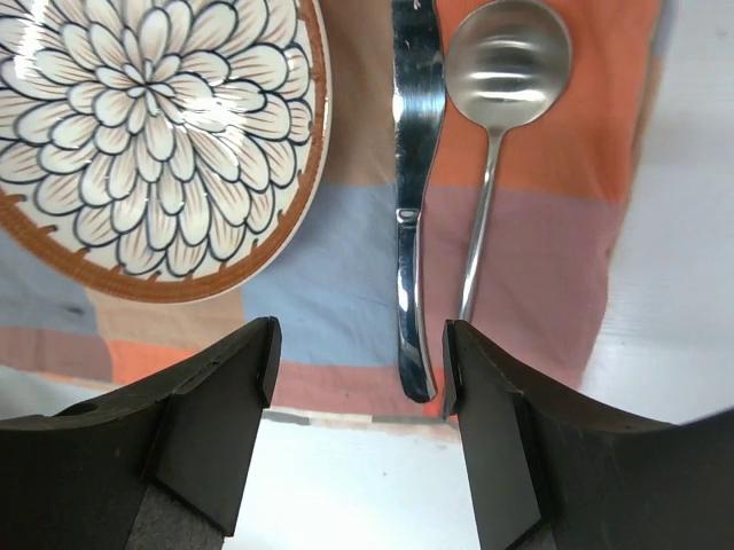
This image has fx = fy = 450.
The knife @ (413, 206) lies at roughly 8.3 inches from the camera.
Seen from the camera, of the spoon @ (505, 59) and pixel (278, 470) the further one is pixel (278, 470).
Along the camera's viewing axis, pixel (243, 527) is 13.8 inches out.
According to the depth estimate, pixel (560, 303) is 8.1 inches from the camera.
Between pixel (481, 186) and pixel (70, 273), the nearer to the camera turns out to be pixel (481, 186).
